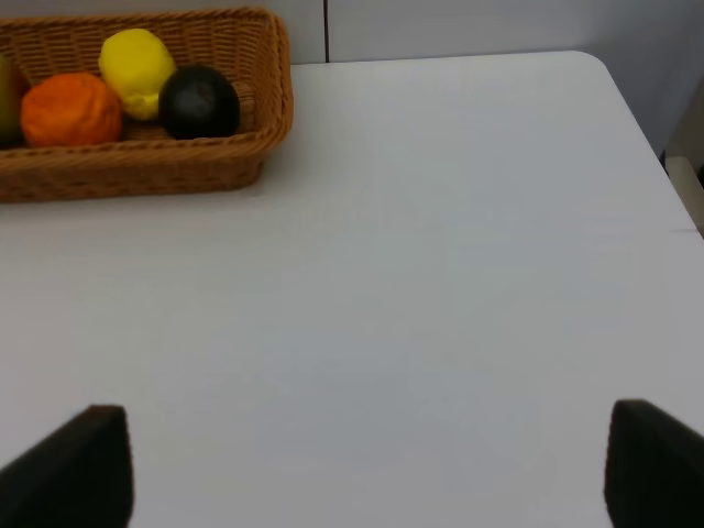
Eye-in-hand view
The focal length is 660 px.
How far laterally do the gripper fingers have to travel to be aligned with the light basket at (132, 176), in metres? Left by 0.167 m.
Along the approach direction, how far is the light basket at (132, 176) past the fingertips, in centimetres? 38.9 cm.
